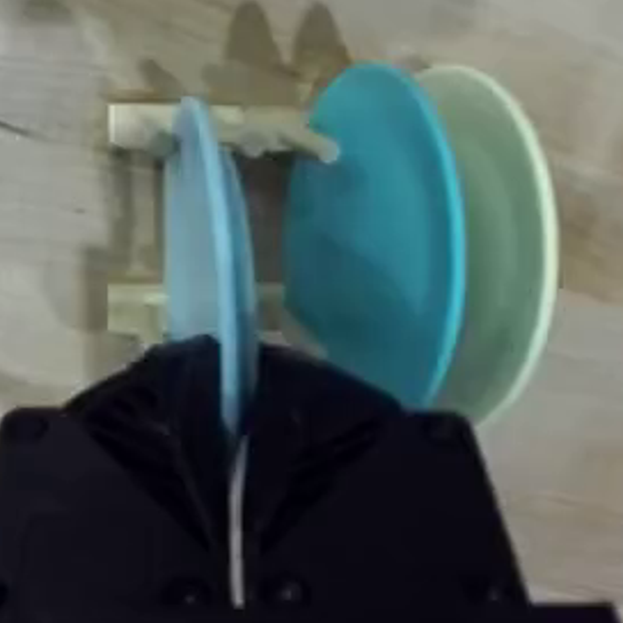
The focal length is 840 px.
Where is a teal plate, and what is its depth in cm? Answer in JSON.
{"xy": [376, 248], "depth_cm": 24.7}
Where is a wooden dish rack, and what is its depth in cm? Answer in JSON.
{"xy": [150, 129], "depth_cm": 29.1}
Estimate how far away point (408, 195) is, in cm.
23.0
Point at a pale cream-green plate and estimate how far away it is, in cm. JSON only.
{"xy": [509, 214], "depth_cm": 22.3}
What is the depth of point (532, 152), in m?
0.22
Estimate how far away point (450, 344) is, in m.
0.22
